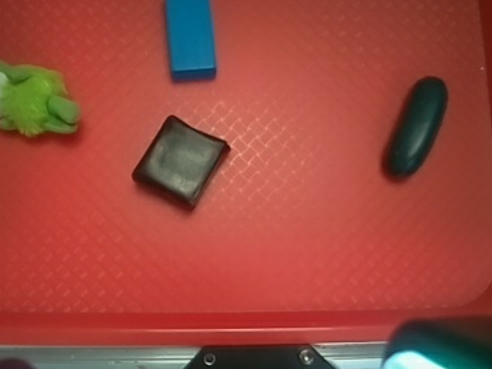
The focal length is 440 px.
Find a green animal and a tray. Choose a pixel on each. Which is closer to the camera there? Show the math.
Green animal: pixel (23, 97), depth: about 24.8 cm
Tray: pixel (222, 304), depth: about 27.3 cm
Depths: 24.8 < 27.3
Answer: green animal
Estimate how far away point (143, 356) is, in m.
0.273
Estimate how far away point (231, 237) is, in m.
0.275
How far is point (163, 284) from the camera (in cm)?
27.2
